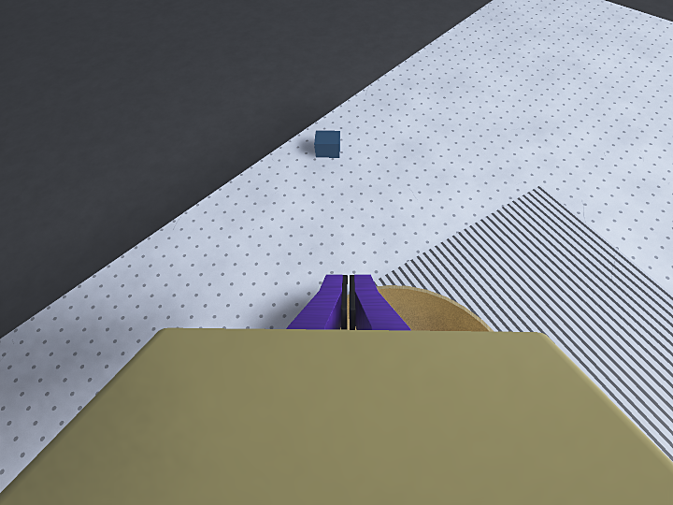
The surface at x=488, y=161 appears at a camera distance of 43 cm.
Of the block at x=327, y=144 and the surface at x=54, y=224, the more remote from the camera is the surface at x=54, y=224.
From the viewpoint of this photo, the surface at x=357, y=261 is 37 cm away.
